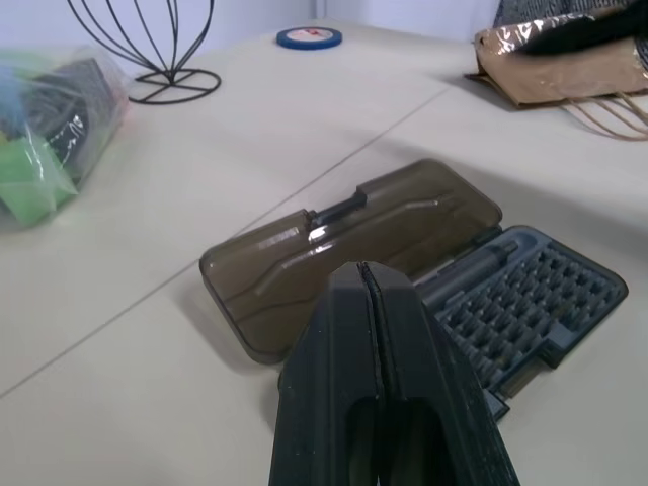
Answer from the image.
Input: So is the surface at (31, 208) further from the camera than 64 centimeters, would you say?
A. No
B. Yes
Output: A.
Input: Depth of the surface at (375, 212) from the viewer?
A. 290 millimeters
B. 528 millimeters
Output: A.
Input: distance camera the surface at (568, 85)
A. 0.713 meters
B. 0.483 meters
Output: B.
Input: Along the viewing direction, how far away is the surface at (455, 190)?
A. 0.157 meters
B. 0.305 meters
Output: B.
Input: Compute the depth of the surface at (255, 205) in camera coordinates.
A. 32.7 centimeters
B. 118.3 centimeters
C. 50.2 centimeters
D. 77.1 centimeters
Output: A.
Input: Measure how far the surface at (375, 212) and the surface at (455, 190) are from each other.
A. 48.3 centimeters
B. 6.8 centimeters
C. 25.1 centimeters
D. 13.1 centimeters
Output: B.
